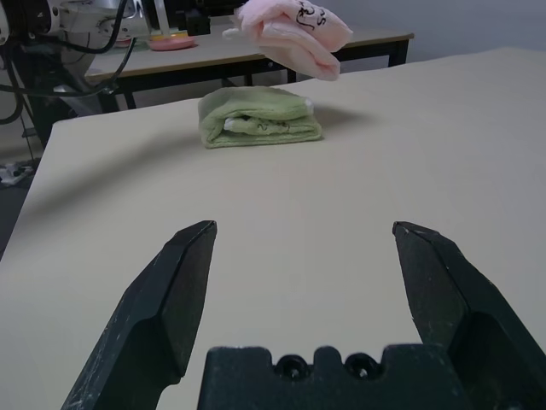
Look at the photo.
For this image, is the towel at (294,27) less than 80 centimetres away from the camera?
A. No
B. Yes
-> B.
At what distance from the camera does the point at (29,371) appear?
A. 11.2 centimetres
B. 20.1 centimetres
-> B.
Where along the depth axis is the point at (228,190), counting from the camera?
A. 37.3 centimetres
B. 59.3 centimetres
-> A.
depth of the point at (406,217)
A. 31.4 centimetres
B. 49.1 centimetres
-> A.
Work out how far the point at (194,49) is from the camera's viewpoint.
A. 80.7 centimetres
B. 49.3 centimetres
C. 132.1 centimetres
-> C.
